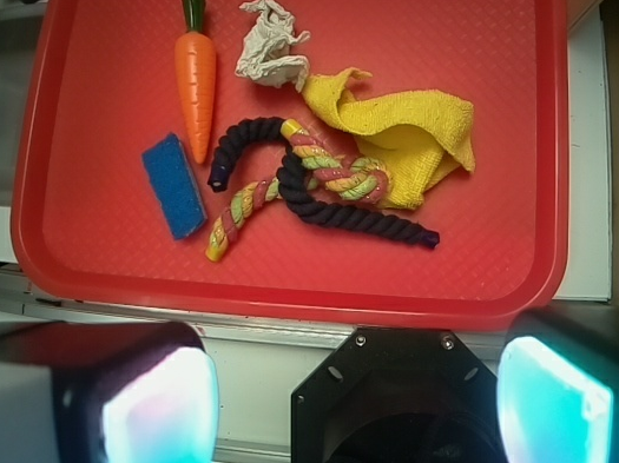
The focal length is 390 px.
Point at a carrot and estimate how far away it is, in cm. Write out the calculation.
Location: (196, 80)
Edge pixels: (177, 77), (215, 77)
Size in pixels = 215 - 177 = 38 px
True size ~ 2.8 cm
Depth = focal length * true size / size in pixels = 390 * 2.8 / 38 = 28.7 cm
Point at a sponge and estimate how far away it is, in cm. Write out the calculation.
Location: (172, 184)
Edge pixels: (156, 193), (195, 179)
Size in pixels = sqrt((195 - 156)**2 + (193 - 179)**2) = 41 px
True size ~ 3.2 cm
Depth = focal length * true size / size in pixels = 390 * 3.2 / 41 = 30.4 cm
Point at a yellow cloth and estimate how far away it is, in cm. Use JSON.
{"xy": [405, 134], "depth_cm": 26.3}
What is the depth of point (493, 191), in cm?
28.9
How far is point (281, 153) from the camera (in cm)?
29.3
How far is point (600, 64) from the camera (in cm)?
29.8
